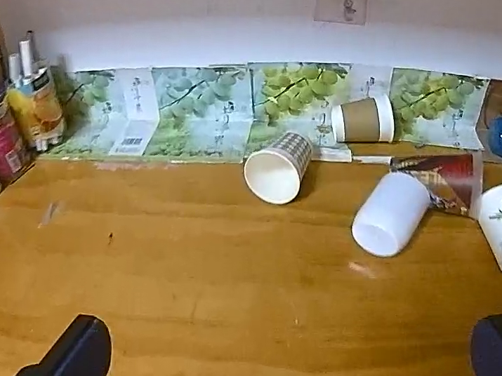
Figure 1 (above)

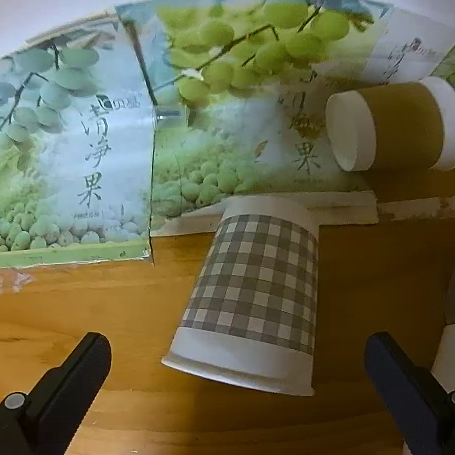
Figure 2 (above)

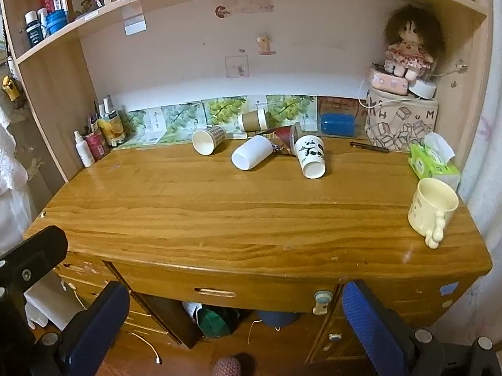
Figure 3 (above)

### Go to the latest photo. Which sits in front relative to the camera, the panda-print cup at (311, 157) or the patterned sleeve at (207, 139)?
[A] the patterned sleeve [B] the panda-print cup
[B]

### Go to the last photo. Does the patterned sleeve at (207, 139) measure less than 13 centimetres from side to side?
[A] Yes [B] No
[A]

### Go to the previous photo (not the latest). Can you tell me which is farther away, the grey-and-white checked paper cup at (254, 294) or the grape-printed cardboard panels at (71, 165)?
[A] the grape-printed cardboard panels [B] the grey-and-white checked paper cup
[A]

